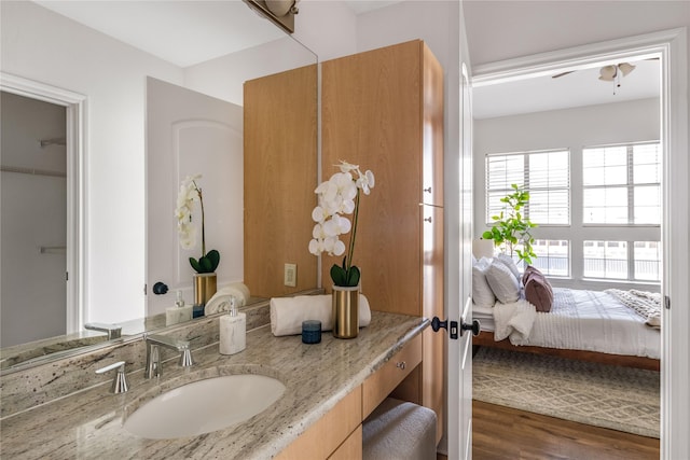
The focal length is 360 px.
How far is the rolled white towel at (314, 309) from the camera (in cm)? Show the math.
Endpoints: (269, 318), (370, 307)
True size ~ 39.1 cm
Size in pixels = sqrt((370 - 269)**2 + (318 - 307)**2) = 102 px
Distance = focal length * true size / size in pixels = 360 * 39.1 / 102 = 138.0 cm
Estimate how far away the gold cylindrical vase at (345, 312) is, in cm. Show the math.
Endpoints: (345, 287), (345, 339)
True size ~ 19.4 cm
Size in pixels = 339 - 287 = 52 px
Distance = focal length * true size / size in pixels = 360 * 19.4 / 52 = 134.3 cm
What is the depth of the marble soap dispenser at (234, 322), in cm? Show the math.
Endpoints: (232, 296), (232, 355)
True size ~ 18.9 cm
Size in pixels = 355 - 296 = 59 px
Distance = focal length * true size / size in pixels = 360 * 18.9 / 59 = 115.3 cm
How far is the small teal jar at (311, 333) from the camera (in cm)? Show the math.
Endpoints: (311, 319), (311, 344)
True size ~ 8.8 cm
Size in pixels = 344 - 319 = 25 px
Distance = focal length * true size / size in pixels = 360 * 8.8 / 25 = 126.7 cm
